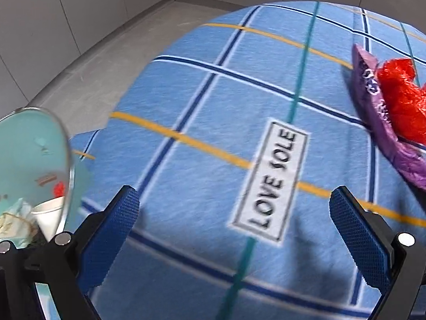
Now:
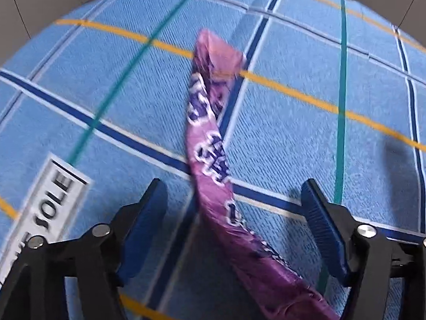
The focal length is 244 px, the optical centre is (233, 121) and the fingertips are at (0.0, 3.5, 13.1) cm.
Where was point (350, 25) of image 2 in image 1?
[411, 43]
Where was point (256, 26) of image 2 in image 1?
[364, 43]
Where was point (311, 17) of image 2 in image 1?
[389, 37]
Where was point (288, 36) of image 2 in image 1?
[383, 51]
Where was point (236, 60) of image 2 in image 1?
[376, 64]
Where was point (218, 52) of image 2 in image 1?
[368, 58]
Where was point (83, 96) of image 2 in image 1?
[279, 80]
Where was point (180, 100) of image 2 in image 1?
[344, 87]
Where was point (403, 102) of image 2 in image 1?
out of view
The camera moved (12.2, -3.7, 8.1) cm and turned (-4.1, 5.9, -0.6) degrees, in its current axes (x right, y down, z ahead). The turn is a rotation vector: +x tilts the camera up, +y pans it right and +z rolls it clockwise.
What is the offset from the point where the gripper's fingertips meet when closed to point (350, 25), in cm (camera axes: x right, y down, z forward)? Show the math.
Match in image 1: (411, 43)
Lens distortion: too large to triangulate
Estimated depth ≈ 22.8 cm
Right of the camera ≈ 12.6 cm
Down from the camera ≈ -10.4 cm
From the fingertips = (right, down, depth) - fingertips = (12.6, -10.4, 22.8) - (0.0, 3.5, 13.1) = (12.6, -13.9, 9.7) cm
Would closing now pinch that exact spot? no
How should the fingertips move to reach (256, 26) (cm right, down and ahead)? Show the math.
Match in image 1: (364, 43)
Lens distortion: too large to triangulate
Estimated depth ≈ 20.1 cm
Right of the camera ≈ 2.0 cm
Down from the camera ≈ -8.3 cm
From the fingertips = (right, down, depth) - fingertips = (2.0, -8.3, 20.1) - (0.0, 3.5, 13.1) = (2.0, -11.8, 7.0) cm
Would closing now pinch that exact spot? no
